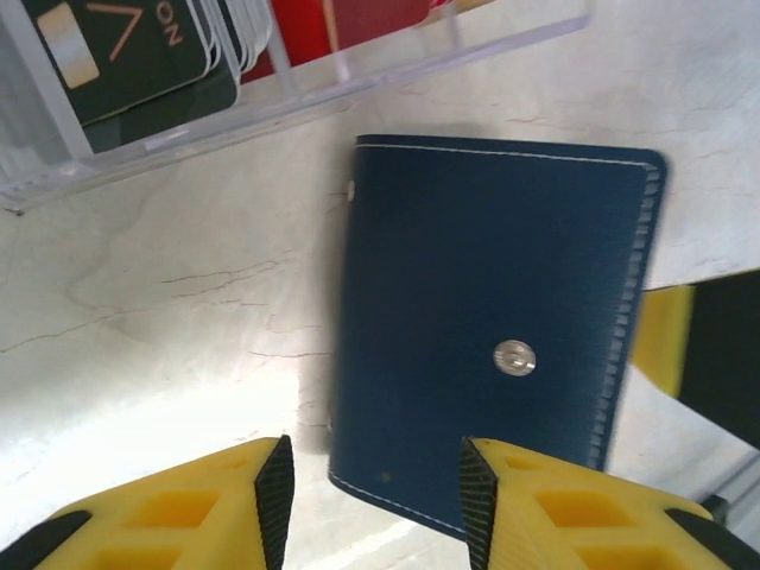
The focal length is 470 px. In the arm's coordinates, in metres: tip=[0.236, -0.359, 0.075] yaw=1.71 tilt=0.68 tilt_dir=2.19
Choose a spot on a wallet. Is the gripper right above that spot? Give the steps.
Wallet: at (496, 254)
Where the gripper would land: (264, 381)
Error right in the image ≈ 0.043 m
Error up in the image ≈ 0.038 m
Image right, in the arm's axes = (cos(yaw), sin(yaw)) = (cos(1.71), sin(1.71)) = (-0.139, 0.990)
Image up, in the arm's axes = (-sin(yaw), cos(yaw)) = (-0.990, -0.139)
Move = error right × image right + error up × image up = 0.043 × (-0.139, 0.990) + 0.038 × (-0.990, -0.139) = (-0.044, 0.037) m
New position = tip + move = (0.236, -0.359) + (-0.044, 0.037) = (0.192, -0.322) m
Length of the move = √((-0.044)² + 0.037²) = 0.057 m
Lined up (within 0.02 m)? 0.057 ≥ 0.02, so no
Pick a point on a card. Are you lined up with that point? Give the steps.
Card: at (116, 54)
Where the gripper would land: (264, 381)
Error right in the image ≈ -0.038 m
Error up in the image ≈ 0.074 m
Image right, in the arm's axes = (cos(yaw), sin(yaw)) = (cos(1.71), sin(1.71)) = (-0.139, 0.990)
Image up, in the arm's axes = (-sin(yaw), cos(yaw)) = (-0.990, -0.139)
Move = error right × image right + error up × image up = -0.038 × (-0.139, 0.990) + 0.074 × (-0.990, -0.139) = (-0.068, -0.048) m
New position = tip + move = (0.236, -0.359) + (-0.068, -0.048) = (0.168, -0.407) m
Length of the move = √((-0.068)² + (-0.048)²) = 0.083 m
Lined up (within 0.02 m)? 0.083 ≥ 0.02, so no
